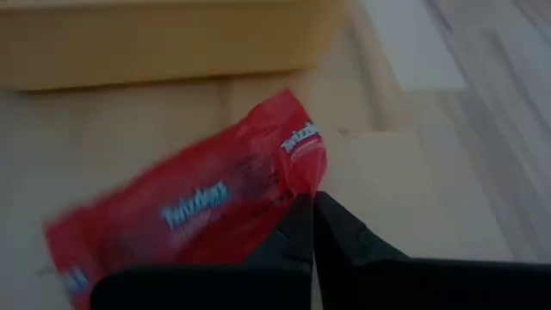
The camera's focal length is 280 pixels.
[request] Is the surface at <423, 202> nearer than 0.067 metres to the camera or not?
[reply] No.
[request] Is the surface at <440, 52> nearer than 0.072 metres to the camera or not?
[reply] No.
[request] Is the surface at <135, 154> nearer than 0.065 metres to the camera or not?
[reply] No.
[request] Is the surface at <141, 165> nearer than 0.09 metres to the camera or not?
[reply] No.
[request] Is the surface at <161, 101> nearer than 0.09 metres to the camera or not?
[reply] No.
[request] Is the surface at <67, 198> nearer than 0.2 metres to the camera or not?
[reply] Yes.
